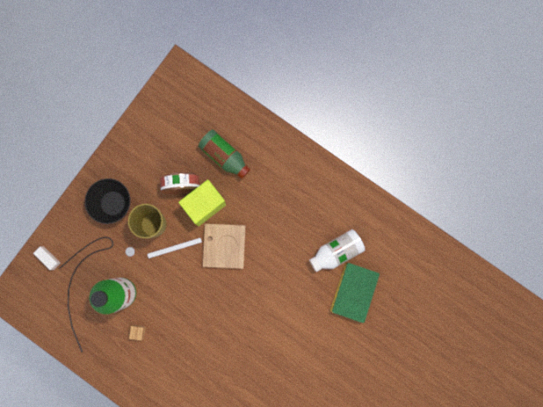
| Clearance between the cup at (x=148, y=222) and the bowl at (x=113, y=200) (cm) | 2 centimeters |
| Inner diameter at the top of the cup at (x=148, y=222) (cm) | 7 centimeters |
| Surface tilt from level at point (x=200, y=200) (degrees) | 0 degrees |
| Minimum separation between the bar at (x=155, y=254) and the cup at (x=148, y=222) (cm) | 3 centimeters |
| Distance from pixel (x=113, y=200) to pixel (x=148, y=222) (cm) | 9 centimeters |
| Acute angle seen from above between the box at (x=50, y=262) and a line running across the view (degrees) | 43 degrees |
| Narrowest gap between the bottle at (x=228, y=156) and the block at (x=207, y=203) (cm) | 4 centimeters |
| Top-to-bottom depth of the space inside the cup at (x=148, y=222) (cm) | 10 centimeters |
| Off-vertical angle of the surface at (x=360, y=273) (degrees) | 90 degrees |
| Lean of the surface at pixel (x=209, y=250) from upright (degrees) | 90 degrees |
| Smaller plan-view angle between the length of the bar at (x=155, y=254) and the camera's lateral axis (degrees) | 17 degrees |
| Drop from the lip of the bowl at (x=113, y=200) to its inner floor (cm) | 4 centimeters |
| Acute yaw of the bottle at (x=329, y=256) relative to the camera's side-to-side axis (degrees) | 30 degrees |
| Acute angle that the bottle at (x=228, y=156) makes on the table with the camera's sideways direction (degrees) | 42 degrees |
